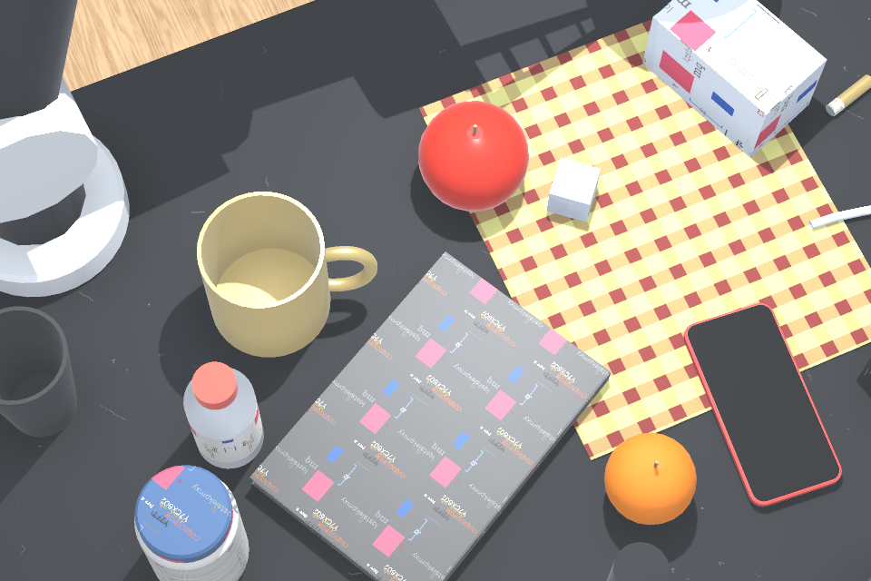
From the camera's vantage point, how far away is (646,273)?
1408 mm

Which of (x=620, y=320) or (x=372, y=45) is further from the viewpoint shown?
(x=372, y=45)

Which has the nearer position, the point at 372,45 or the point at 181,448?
the point at 181,448

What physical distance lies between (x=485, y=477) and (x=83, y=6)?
121.7 centimetres

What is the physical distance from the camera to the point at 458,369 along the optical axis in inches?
53.52

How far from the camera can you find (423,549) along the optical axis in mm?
1307

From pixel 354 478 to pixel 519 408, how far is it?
5.15 inches

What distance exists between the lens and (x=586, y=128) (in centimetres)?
145.6

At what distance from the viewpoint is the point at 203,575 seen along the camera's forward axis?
1.247 metres

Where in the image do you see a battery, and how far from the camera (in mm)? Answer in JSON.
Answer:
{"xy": [849, 95], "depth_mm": 1459}

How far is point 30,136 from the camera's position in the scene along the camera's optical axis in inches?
47.49

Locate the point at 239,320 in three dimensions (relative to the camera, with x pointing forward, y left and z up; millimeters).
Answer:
(1322, 139, -22)

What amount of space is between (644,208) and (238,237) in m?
0.313

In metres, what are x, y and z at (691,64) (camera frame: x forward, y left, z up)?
(1.417, -0.196, 0.172)

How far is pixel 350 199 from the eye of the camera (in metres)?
1.432

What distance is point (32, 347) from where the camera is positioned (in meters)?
1.332

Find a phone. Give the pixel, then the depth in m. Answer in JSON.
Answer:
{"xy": [762, 405], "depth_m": 1.359}

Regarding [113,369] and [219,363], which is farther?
[113,369]

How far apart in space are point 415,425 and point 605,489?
0.145 meters
